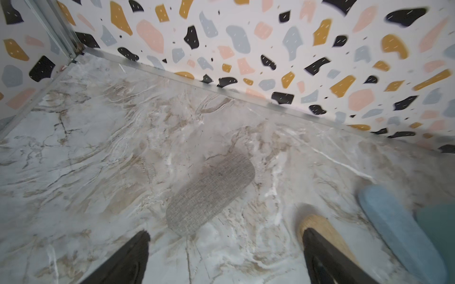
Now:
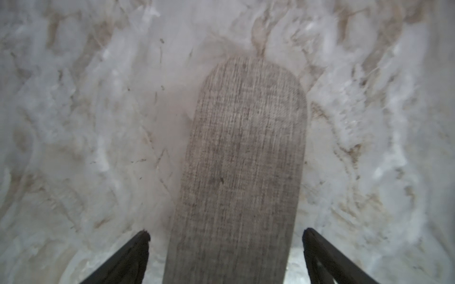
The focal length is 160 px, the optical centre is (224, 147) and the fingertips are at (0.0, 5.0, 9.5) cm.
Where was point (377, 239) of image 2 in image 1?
[263, 219]
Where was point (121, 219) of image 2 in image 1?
[168, 183]
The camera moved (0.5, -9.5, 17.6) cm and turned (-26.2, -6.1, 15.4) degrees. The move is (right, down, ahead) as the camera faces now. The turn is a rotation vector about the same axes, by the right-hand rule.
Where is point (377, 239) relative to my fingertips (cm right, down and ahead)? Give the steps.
In image 1: (263, 219)
Lens distortion: small
Corrected for the turn = (263, 219) rotated by (26.2, 6.1, -15.4) degrees = (286, 129)
Shift in y = 129 − 239 = -110 px
Pixels from centre = 129 − 147 = -18 px
Depth = (focal length × move down − pixels from centre × move ahead) / shift = (160 × (-9.5) − (-18) × 17.6) / (-110) = (-1520 − (-316.8)) / (-110) = -1203.2 / (-110) = 10.9 cm
Right of the camera ≈ 10.5 cm
Down from the camera ≈ 5.9 cm
From the fingertips = (right, down, depth) − fingertips = (10.5, 5.9, 10.9) − (0.0, 5.0, 9.5) = (10.5, 0.9, 1.4) cm
Would closing now pinch that exact spot? no
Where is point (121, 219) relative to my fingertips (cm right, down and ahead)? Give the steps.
In image 1: (168, 183)
Lens distortion: small
Corrected for the turn = (168, 183) rotated by (26.2, 6.1, -15.4) degrees = (189, 120)
Shift in y = 120 − 219 = -99 px
Pixels from centre = 120 − 147 = -27 px
Depth = (focal length × move down − pixels from centre × move ahead) / shift = (160 × (-9.5) − (-27) × 17.6) / (-99) = (-1520 − (-475.2)) / (-99) = -1044.8 / (-99) = 10.6 cm
Right of the camera ≈ -6.9 cm
Down from the camera ≈ 4.4 cm
From the fingertips = (right, down, depth) − fingertips = (-6.9, 4.4, 10.6) − (0.0, 5.0, 9.5) = (-6.9, -0.6, 1.1) cm
Would closing now pinch that exact spot? no
